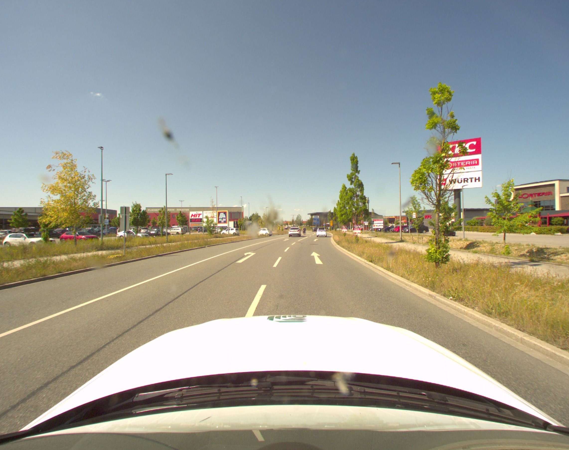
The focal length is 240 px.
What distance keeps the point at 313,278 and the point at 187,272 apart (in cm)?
429

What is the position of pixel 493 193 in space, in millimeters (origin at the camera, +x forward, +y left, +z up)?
(15642, -13491, 1977)

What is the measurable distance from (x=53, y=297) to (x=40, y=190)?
1509cm

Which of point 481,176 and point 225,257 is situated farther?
point 481,176

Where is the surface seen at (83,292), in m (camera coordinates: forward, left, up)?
(5.96, 4.99, -1.65)

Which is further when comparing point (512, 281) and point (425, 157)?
point (425, 157)

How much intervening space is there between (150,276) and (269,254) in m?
6.48

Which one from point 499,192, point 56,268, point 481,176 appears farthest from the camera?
point 481,176

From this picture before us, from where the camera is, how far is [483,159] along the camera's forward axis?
50.6m

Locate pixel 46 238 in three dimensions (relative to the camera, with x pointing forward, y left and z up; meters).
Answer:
(20.79, 20.63, -1.12)

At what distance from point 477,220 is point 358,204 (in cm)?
4629

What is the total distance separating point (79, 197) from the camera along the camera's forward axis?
18437mm

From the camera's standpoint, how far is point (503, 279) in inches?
219

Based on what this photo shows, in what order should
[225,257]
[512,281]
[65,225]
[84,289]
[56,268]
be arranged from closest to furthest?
[512,281], [84,289], [56,268], [225,257], [65,225]

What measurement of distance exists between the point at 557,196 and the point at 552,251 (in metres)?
46.1

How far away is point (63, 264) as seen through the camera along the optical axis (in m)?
9.48

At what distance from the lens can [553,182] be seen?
4647 cm

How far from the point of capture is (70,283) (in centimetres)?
715

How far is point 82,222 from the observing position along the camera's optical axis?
55.9ft

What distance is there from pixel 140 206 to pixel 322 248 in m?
26.1

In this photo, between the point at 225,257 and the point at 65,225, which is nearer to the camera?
the point at 225,257

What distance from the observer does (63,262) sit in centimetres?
1077

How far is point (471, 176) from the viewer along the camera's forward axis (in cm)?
5147
